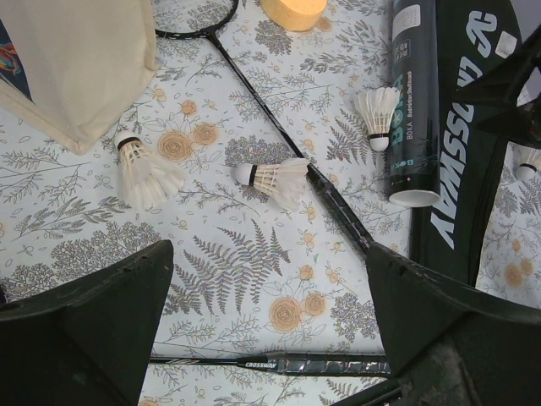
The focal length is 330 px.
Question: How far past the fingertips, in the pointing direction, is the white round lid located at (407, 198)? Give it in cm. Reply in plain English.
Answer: To be level with the white round lid located at (407, 198), the gripper must still advance 23.0cm.

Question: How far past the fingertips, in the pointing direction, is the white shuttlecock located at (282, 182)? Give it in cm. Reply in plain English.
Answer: To be level with the white shuttlecock located at (282, 182), the gripper must still advance 18.2cm.

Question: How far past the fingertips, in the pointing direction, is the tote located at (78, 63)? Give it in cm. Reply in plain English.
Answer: To be level with the tote located at (78, 63), the gripper must still advance 19.7cm.

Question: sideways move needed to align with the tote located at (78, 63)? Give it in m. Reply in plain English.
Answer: Compared with the fingertips, the tote located at (78, 63) sits off to the side by 0.169m to the left.

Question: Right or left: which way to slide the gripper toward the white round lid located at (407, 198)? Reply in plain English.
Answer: To center on the white round lid located at (407, 198), the arm must translate right.

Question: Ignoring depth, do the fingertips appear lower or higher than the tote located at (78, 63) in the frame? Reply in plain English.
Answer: In the frame, the fingertips appear lower than the tote located at (78, 63).

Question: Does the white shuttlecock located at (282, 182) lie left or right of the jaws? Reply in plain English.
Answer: In the photo, the white shuttlecock located at (282, 182) is found to the right of the gripper.

